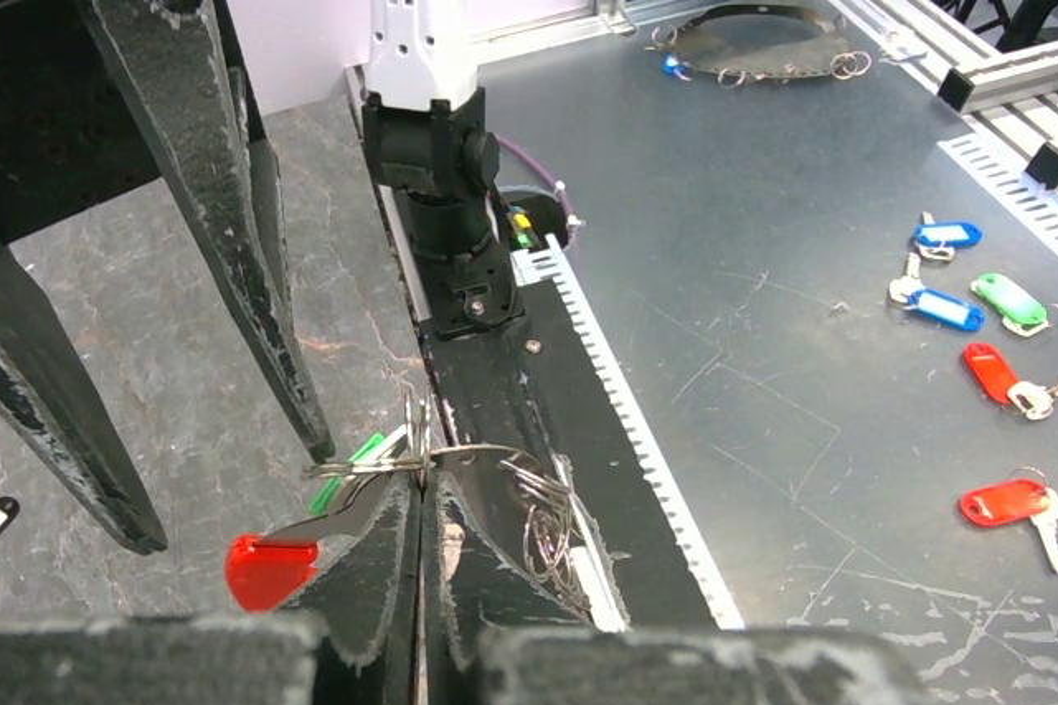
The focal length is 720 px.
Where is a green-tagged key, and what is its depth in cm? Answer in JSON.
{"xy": [1020, 309], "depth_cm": 48.6}
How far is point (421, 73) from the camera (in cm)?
43.9
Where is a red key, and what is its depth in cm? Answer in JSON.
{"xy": [1006, 502], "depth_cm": 41.4}
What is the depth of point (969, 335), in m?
0.486
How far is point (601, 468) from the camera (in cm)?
46.4
